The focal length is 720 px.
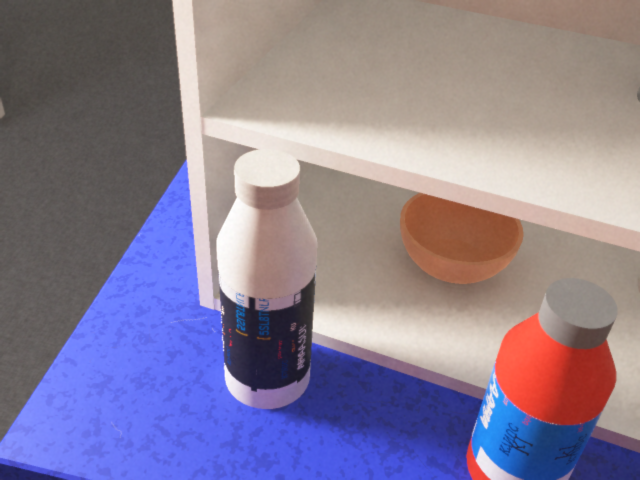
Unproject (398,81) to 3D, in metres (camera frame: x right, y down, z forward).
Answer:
(0.045, -0.091, 0.412)

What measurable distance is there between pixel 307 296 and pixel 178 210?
20.9cm

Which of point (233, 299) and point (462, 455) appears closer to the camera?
point (233, 299)

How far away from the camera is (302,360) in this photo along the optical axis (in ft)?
1.302

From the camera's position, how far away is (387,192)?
0.554m

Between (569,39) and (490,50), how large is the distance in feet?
0.194

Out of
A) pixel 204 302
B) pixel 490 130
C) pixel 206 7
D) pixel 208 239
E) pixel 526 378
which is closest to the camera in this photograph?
pixel 526 378

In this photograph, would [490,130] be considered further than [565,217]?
Yes

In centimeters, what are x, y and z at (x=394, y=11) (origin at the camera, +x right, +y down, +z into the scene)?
(5.0, -15.5, 48.6)

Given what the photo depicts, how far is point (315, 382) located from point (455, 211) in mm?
166

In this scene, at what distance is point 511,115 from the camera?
38.8 centimetres

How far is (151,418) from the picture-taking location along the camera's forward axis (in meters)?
0.401

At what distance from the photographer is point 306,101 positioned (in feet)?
1.278

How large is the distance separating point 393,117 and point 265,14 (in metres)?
0.101

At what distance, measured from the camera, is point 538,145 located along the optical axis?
36.7 centimetres

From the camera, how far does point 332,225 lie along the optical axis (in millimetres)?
521

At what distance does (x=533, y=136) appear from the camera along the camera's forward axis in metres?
0.373
